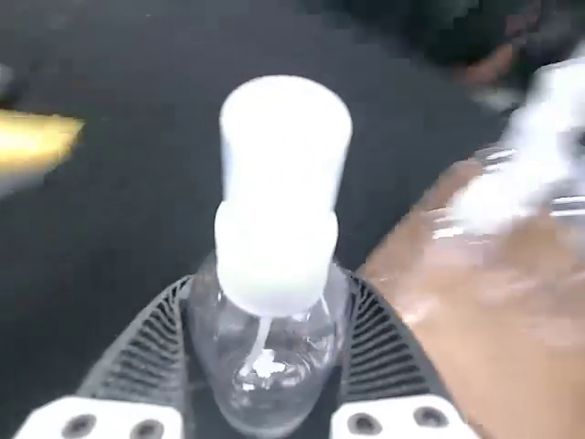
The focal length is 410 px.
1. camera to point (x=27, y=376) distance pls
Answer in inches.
8.6 inches
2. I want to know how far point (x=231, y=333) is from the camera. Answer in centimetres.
11.3 centimetres
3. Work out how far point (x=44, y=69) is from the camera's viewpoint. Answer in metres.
0.341 metres
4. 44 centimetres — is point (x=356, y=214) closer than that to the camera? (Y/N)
Y
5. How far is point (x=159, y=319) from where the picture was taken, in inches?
4.2 inches
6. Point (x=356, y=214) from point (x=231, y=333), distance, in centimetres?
21.0 centimetres
